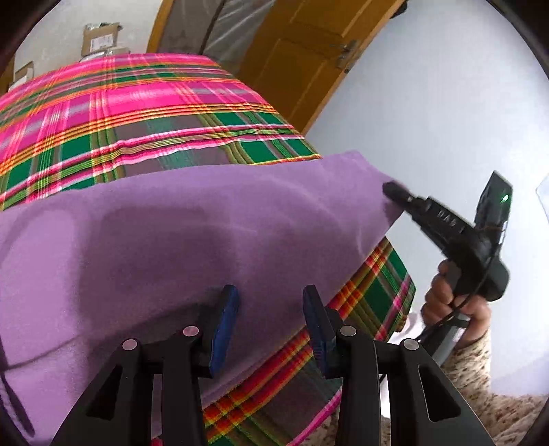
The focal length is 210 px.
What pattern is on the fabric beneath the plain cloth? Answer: Colorful plaid
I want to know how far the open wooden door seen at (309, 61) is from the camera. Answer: Approx. 0.850 meters
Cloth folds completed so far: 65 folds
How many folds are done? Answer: 65 folds have been completed so far.
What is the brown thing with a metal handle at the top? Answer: A wooden door
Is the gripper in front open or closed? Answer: The gripper in front is open.
